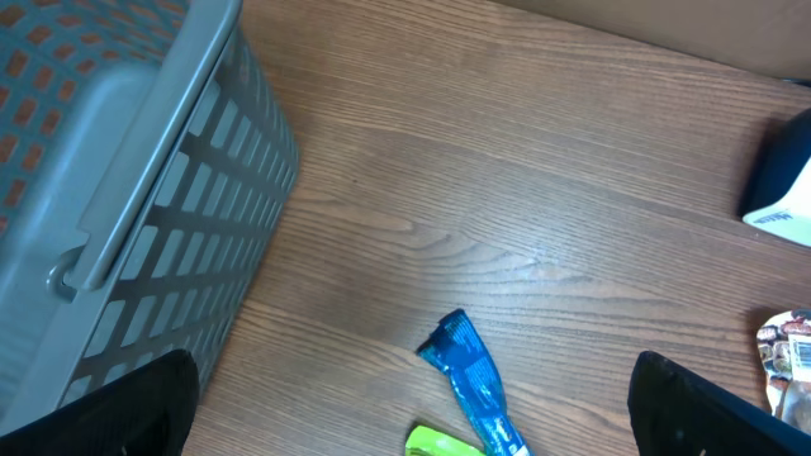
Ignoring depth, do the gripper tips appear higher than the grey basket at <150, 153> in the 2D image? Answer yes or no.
no
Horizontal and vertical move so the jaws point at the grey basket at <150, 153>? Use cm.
9.4 left / 3.1 up
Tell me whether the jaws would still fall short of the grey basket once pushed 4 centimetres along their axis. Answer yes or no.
yes
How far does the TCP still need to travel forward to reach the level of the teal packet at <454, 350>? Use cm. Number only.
22.2
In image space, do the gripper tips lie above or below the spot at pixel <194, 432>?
above
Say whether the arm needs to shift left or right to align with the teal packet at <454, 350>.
right
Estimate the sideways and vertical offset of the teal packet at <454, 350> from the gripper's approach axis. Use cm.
4.3 right / 19.6 down
